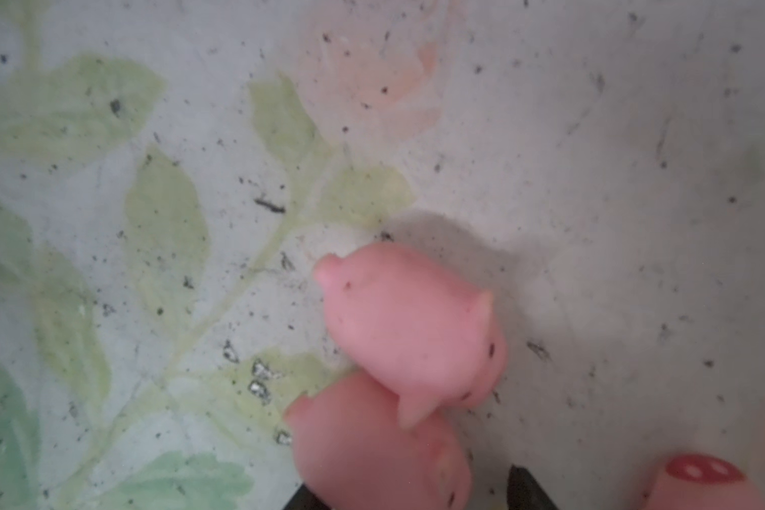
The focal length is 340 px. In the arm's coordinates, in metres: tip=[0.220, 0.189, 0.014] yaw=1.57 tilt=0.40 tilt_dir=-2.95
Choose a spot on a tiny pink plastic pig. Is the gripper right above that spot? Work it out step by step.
Tiny pink plastic pig: at (392, 477)
Where the gripper would land: (415, 488)
Gap right in the image ≈ -0.003 m
Gap up in the image ≈ 0.014 m
Image right, in the arm's axes = (cos(yaw), sin(yaw)) = (cos(1.57), sin(1.57)) = (0.001, 1.000)
Image up, in the arm's axes = (-sin(yaw), cos(yaw)) = (-1.000, 0.001)
Move = gap right × image right + gap up × image up = -0.003 × (0.001, 1.000) + 0.014 × (-1.000, 0.001) = (-0.014, -0.003) m
Target = tip + move = (0.220, 0.189) + (-0.014, -0.003) = (0.206, 0.186) m
Distance to move = √((-0.014)² + (-0.003)²) = 0.014 m
Lined up (within 0.02 m)? 0.014 < 0.02, so yes
